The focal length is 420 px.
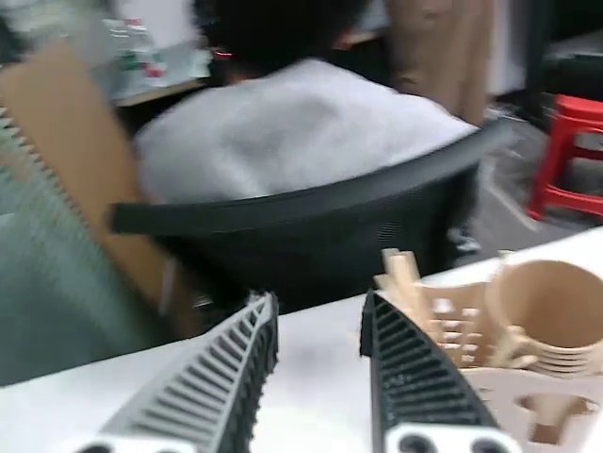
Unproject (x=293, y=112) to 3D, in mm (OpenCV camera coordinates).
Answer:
(-10, -130, 483)

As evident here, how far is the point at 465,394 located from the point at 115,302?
3.667ft

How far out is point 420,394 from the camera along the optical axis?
8.8cm

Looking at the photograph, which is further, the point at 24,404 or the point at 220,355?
the point at 24,404

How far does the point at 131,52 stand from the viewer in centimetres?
170.7

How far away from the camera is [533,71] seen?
2157 millimetres

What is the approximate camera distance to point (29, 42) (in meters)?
1.236

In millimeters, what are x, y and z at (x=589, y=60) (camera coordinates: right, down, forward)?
(932, -540, 1378)

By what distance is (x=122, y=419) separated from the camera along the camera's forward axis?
0.081 m

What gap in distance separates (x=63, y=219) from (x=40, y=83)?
35.0cm

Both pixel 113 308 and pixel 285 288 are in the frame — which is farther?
pixel 113 308

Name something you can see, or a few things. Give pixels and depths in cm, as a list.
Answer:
- black chair (301, 203): 45.0 cm

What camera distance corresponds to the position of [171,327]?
133.8cm

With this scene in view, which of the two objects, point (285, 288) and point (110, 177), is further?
point (110, 177)

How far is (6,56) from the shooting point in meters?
1.078

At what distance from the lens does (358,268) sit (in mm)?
634

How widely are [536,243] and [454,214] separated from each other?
107.0 centimetres

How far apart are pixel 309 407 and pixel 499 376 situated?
0.226 metres
